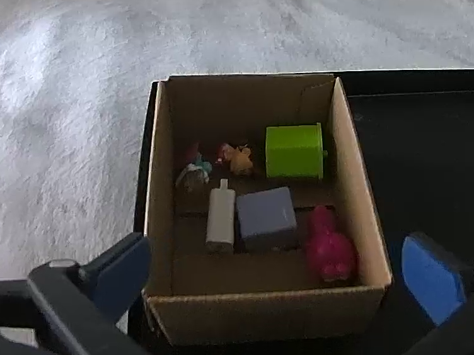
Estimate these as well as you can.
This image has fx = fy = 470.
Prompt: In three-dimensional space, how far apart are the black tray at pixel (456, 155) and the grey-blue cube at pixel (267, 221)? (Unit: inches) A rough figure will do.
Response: 9 inches.

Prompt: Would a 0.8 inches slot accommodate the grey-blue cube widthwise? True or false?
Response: False.

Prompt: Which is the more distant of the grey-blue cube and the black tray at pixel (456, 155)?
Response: The black tray.

